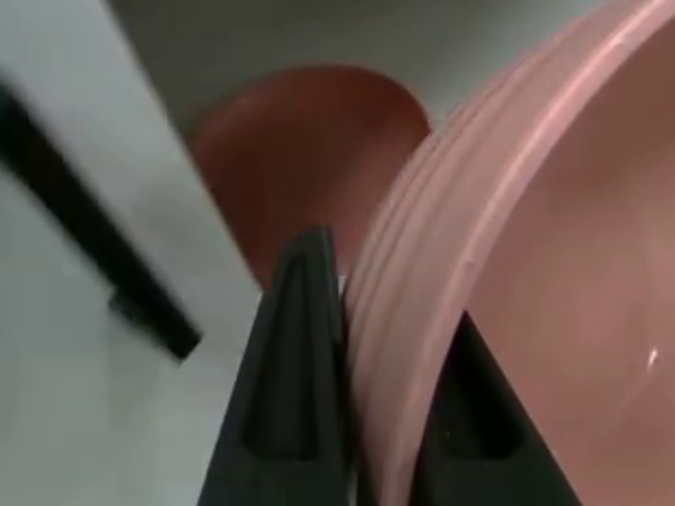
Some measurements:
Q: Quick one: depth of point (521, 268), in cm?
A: 15.0
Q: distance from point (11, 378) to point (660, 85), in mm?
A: 161
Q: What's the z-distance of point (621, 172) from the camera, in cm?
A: 15.0
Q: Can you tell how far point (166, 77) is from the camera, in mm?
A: 570
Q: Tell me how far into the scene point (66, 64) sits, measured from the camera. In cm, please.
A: 15.9
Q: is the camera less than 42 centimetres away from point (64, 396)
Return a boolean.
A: True
